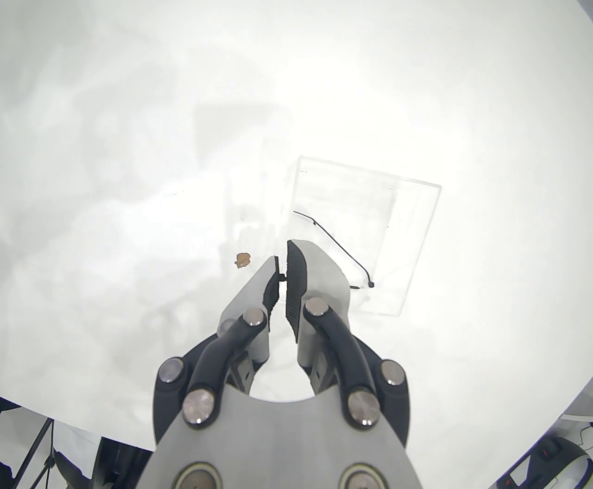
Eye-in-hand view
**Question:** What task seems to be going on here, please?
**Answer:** The gripper seems to be getting ready to pick up or handle small items on the white surface.

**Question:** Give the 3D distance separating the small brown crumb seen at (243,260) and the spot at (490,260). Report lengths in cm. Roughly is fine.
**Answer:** 24 cm

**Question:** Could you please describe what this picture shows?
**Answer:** A two-fingered gripper with metal and black parts is held over a white surface, near a small brown piece and a clear, flat, squarish item with a thin black strand by it.

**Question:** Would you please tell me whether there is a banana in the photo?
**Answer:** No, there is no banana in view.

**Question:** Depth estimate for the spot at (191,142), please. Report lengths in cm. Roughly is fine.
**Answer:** 16 cm

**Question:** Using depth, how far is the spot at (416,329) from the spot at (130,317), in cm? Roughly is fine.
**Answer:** 26 cm

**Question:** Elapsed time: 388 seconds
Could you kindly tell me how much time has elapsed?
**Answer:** 388 seconds

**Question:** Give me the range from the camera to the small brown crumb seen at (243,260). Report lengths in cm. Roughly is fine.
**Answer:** 19 cm

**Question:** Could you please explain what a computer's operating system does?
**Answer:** It manages the computer's hardware and lets other programs run.

